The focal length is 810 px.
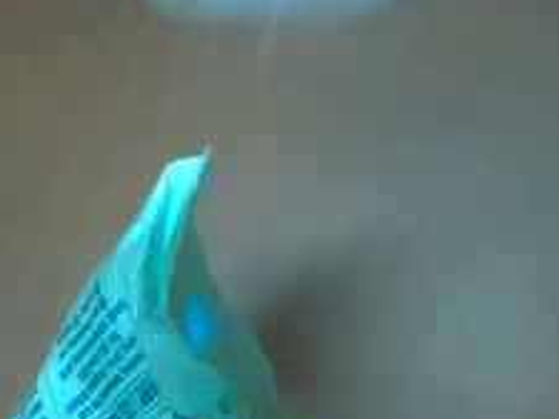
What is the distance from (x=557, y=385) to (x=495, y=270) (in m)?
0.04

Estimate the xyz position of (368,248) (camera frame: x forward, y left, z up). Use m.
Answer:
(0.274, -0.030, -0.013)

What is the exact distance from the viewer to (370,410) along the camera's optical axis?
265 millimetres

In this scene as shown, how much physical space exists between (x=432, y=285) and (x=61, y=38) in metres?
0.16

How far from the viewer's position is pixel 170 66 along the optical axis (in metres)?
0.29

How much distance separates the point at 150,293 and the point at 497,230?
18.6 cm

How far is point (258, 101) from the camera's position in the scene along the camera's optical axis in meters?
0.29

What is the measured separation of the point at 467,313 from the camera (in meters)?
0.27

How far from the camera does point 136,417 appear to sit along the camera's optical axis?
0.378 ft

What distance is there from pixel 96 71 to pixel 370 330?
0.439ft

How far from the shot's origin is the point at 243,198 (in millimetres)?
280

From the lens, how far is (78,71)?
0.29m

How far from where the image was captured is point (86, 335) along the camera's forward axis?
0.421 feet

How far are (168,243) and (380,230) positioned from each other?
0.562 ft

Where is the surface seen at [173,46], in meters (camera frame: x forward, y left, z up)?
(0.292, 0.038, 0.059)

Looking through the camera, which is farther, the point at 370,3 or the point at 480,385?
the point at 370,3

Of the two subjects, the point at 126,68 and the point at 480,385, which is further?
the point at 126,68

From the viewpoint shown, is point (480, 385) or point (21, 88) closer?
point (480, 385)

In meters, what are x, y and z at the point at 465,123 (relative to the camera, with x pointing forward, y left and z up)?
(0.280, -0.064, 0.030)

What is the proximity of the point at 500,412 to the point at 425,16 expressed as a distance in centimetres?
13.8

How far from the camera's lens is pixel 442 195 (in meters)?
0.28
